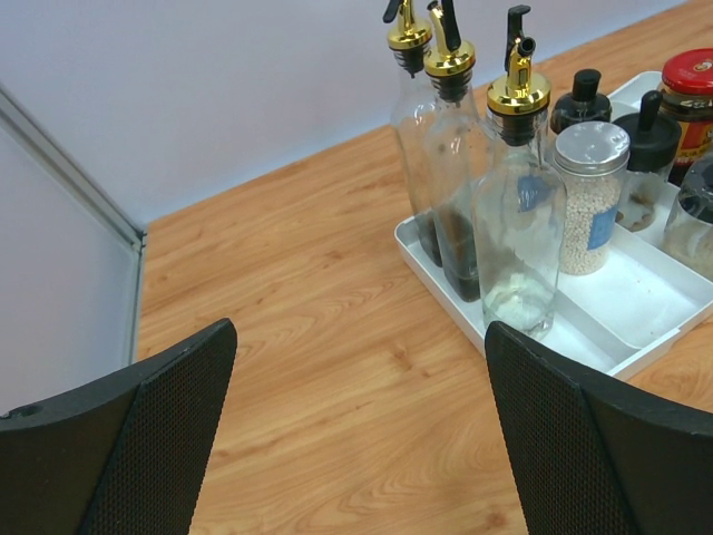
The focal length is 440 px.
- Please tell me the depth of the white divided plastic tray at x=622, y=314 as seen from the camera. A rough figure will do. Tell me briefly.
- Roughly 42 cm from the viewpoint.
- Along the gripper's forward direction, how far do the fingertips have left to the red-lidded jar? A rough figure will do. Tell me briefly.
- Close to 31 cm.
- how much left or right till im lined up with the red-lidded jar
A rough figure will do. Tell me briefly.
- Roughly 30 cm right for the red-lidded jar.
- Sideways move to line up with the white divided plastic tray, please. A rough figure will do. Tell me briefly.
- 25 cm right or so.
